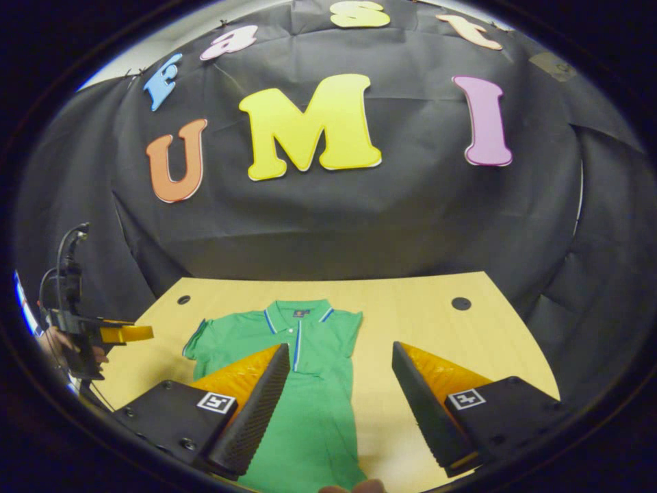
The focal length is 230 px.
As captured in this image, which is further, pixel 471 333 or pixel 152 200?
pixel 152 200

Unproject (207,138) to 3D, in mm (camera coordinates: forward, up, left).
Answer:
(506, 364, 360)

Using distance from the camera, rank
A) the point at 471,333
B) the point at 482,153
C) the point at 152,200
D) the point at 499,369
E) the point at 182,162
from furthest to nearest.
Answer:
the point at 152,200 → the point at 182,162 → the point at 482,153 → the point at 471,333 → the point at 499,369

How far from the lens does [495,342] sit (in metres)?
0.31

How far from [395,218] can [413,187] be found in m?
0.10

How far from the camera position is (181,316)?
520mm

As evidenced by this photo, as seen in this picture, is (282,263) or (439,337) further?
(282,263)

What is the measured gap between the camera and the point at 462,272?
1.907 ft

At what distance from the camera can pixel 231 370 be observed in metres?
0.10

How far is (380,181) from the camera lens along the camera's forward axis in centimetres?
49.6

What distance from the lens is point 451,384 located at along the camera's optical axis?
74mm

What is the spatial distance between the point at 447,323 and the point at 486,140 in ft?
1.71

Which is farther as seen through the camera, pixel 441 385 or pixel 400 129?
pixel 400 129

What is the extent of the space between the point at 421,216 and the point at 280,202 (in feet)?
1.20

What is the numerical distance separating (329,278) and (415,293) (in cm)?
25.9

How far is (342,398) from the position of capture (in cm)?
27.9

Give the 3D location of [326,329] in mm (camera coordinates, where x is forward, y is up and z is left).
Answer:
(451, -207, 5)

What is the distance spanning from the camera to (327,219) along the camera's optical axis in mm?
560

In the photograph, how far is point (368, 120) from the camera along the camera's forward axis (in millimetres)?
438

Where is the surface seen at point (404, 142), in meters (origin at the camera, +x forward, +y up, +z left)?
(0.445, 0.283, -0.178)

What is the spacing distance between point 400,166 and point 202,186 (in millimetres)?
561

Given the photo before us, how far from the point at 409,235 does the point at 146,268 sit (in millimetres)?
1040

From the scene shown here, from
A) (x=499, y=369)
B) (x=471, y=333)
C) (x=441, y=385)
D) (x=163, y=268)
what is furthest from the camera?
(x=163, y=268)
